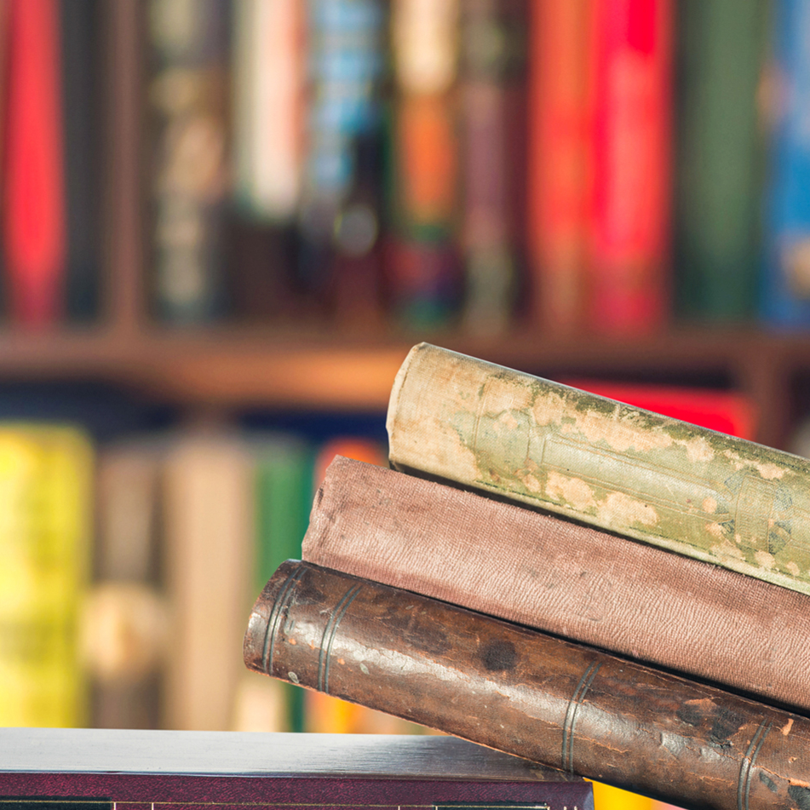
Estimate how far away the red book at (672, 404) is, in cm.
191.5
